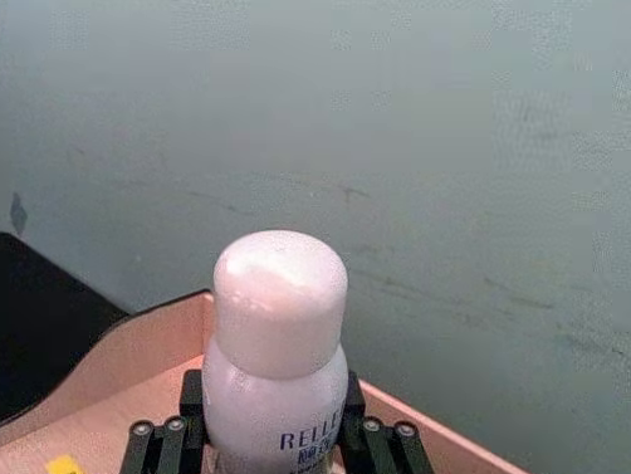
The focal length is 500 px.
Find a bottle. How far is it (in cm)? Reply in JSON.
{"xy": [273, 366], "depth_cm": 11.8}
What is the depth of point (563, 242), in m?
0.27
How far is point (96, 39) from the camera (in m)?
0.54
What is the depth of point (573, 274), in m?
0.27
